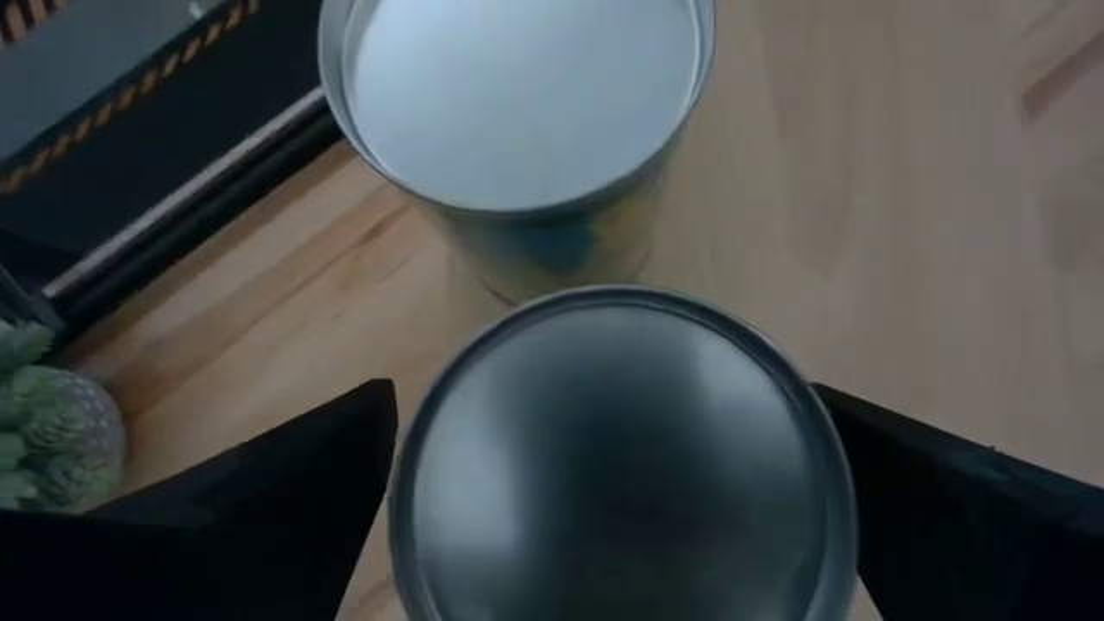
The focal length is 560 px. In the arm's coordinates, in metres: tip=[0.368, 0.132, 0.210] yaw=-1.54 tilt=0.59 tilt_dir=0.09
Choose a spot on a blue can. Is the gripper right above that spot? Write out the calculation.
Blue can: at (621, 456)
Spot straight below the gripper: (607, 413)
Offset right in the picture ≈ 0.001 m
Offset up in the picture ≈ -0.008 m
Picture right, in the arm's axes = (cos(yaw), sin(yaw)) = (cos(-1.54), sin(-1.54)) = (0.031, -1.000)
Picture up, in the arm's axes = (-sin(yaw), cos(yaw)) = (1.000, 0.031)
Move = offset right * picture right + offset up * picture up = 0.001 * (0.031, -1.000) + (-0.008) * (1.000, 0.031) = (-0.008, -0.001) m
Target = tip + move = (0.368, 0.132) + (-0.008, -0.001) = (0.360, 0.131) m
Length of the move = sqrt((-0.008)^2 + (-0.001)^2) = 0.008 m
Lined up (within 0.02 m)? 0.008 < 0.02, so yes
